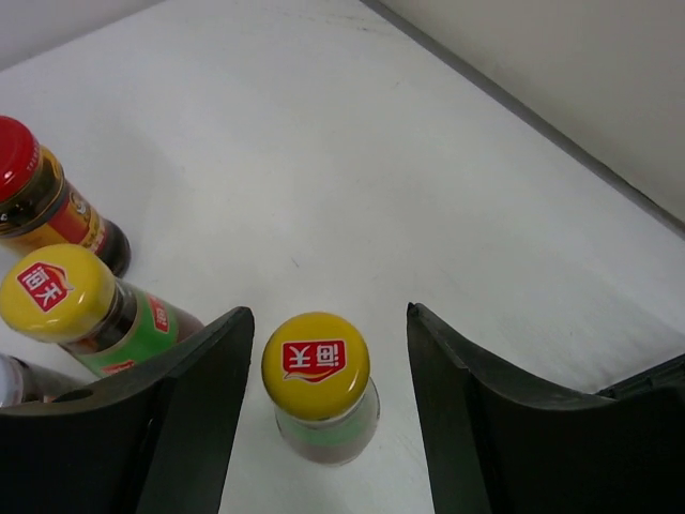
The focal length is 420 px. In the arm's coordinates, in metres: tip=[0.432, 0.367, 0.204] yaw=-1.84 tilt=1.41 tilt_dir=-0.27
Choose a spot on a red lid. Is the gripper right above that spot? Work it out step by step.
Red lid: at (19, 147)
Spot straight below the gripper: (329, 314)
Gap right in the picture ≈ -0.178 m
Gap up in the picture ≈ 0.117 m
Picture right, in the arm's axes = (cos(yaw), sin(yaw)) = (cos(-1.84), sin(-1.84)) = (-0.266, -0.964)
Picture up, in the arm's axes = (-sin(yaw), cos(yaw)) = (0.964, -0.266)
Move = gap right × picture right + gap up × picture up = -0.178 × (-0.266, -0.964) + 0.117 × (0.964, -0.266) = (0.160, 0.140) m
Goal = tip + move = (0.432, 0.367) + (0.160, 0.140) = (0.592, 0.507) m
Length of the move = √(0.160² + 0.140²) = 0.213 m
Lined up (within 0.02 m)? 0.213 ≥ 0.02, so no
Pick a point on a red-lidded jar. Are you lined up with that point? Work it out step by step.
Red-lidded jar: at (44, 213)
Spot straight below the gripper: (329, 314)
Gap right in the picture ≈ -0.177 m
Gap up in the picture ≈ 0.096 m
Picture right, in the arm's axes = (cos(yaw), sin(yaw)) = (cos(-1.84), sin(-1.84)) = (-0.266, -0.964)
Picture up, in the arm's axes = (-sin(yaw), cos(yaw)) = (0.964, -0.266)
Move = gap right × picture right + gap up × picture up = -0.177 × (-0.266, -0.964) + 0.096 × (0.964, -0.266) = (0.140, 0.145) m
Goal = tip + move = (0.432, 0.367) + (0.140, 0.145) = (0.572, 0.512) m
Length of the move = √(0.140² + 0.145²) = 0.202 m
Lined up (within 0.02 m)? 0.202 ≥ 0.02, so no
